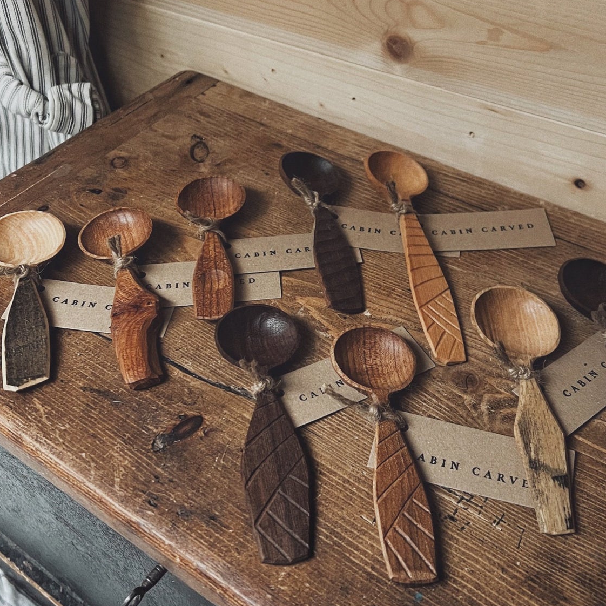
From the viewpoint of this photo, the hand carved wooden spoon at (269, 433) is 18.2 inches away.
